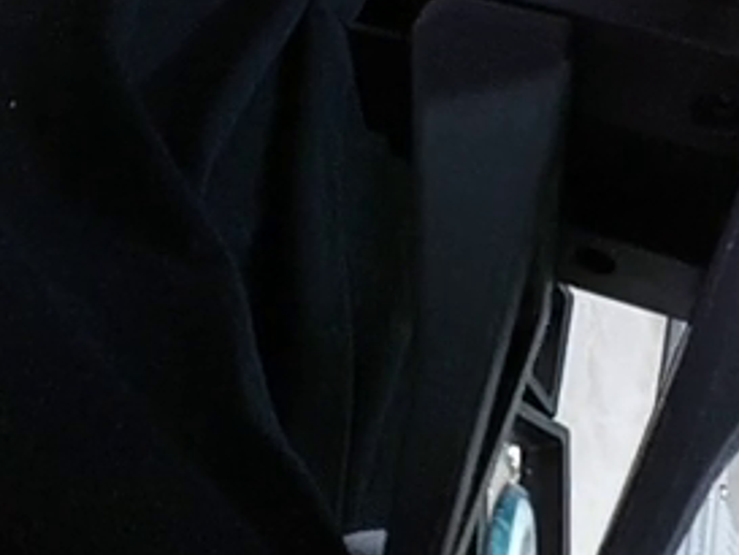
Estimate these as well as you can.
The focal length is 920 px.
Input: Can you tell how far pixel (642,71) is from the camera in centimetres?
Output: 11.5
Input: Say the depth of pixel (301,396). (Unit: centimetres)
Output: 25.9
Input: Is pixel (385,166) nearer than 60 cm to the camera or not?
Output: yes
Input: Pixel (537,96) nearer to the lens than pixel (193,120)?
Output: yes
